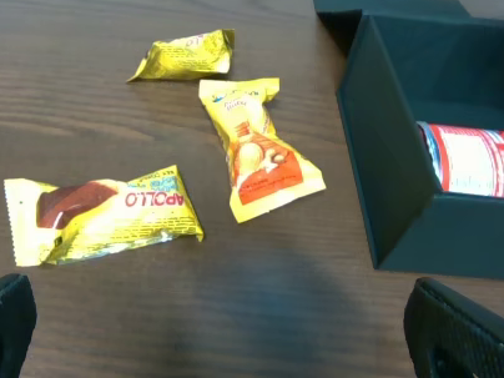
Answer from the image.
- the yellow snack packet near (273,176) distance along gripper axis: 169 mm
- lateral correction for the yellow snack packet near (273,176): right
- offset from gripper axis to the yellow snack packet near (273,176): 39 mm to the right, then 62 mm down
